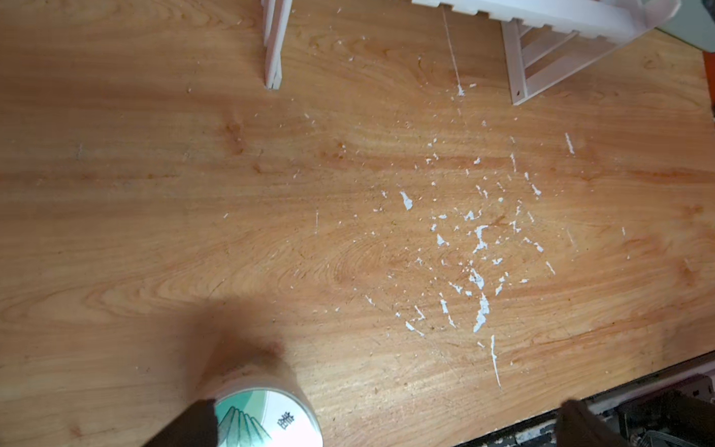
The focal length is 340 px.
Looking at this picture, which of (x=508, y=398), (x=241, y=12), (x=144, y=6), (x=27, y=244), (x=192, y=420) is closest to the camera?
(x=192, y=420)

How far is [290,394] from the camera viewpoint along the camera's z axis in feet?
0.673

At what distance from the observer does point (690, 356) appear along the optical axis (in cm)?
45.9

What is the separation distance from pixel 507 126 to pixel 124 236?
0.390 metres

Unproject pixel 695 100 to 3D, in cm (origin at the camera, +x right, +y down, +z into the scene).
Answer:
(58.1, -19.8, 54.0)

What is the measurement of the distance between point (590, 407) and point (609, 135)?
33.8 centimetres

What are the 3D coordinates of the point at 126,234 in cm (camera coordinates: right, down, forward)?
(-16.7, 0.7, 26.3)

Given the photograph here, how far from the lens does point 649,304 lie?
0.442 metres

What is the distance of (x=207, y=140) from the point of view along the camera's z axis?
288mm

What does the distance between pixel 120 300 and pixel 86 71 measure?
159 mm

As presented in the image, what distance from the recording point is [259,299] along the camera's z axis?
0.286 m

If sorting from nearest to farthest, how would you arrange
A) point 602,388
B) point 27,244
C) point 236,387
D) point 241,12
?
1. point 236,387
2. point 27,244
3. point 241,12
4. point 602,388

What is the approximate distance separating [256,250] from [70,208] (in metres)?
0.126

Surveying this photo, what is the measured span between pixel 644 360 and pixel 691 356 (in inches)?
4.28

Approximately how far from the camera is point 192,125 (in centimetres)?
28.5

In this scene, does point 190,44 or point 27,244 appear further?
point 190,44

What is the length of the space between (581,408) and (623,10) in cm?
33.1

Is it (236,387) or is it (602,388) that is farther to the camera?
(602,388)

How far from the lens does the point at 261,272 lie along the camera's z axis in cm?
28.9

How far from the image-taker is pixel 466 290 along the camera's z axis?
1.150 ft

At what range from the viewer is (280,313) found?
0.951 ft

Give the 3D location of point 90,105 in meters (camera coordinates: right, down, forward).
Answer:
(-0.193, -0.081, 0.265)

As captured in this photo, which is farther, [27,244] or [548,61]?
[548,61]
